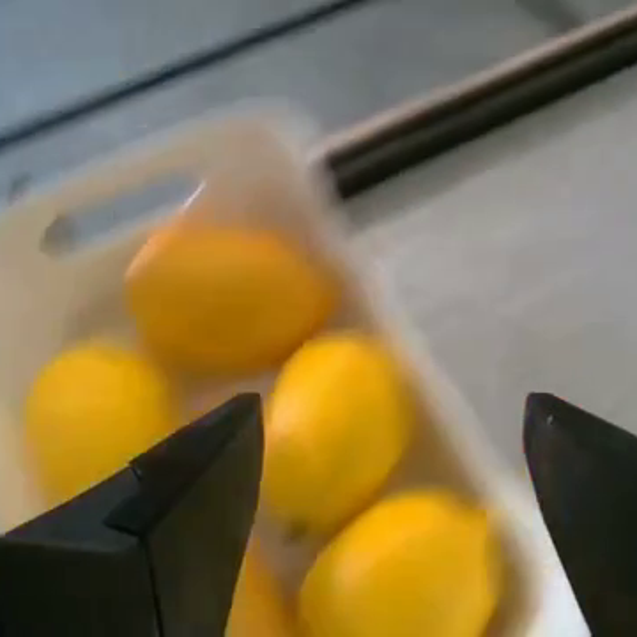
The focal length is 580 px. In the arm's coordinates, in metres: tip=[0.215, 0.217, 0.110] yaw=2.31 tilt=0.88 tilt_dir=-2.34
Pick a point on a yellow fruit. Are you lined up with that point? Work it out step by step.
Yellow fruit: pixel (406, 575)
Going straight down, the gripper lands at: (402, 500)
Error right in the image ≈ 0.000 m
Error up in the image ≈ -0.020 m
Image right, in the arm's axes = (cos(yaw), sin(yaw)) = (cos(2.31), sin(2.31)) = (-0.674, 0.739)
Image up, in the arm's axes = (-sin(yaw), cos(yaw)) = (-0.739, -0.674)
Move = error right × image right + error up × image up = 0.000 × (-0.674, 0.739) + (-0.020) × (-0.739, -0.674) = (0.015, 0.013) m
New position = tip + move = (0.215, 0.217) + (0.015, 0.013) = (0.230, 0.230) m
Distance to move = √(0.015² + 0.013²) = 0.01985 m
Lined up (within 0.02 m)? 0.01985 < 0.02, so yes
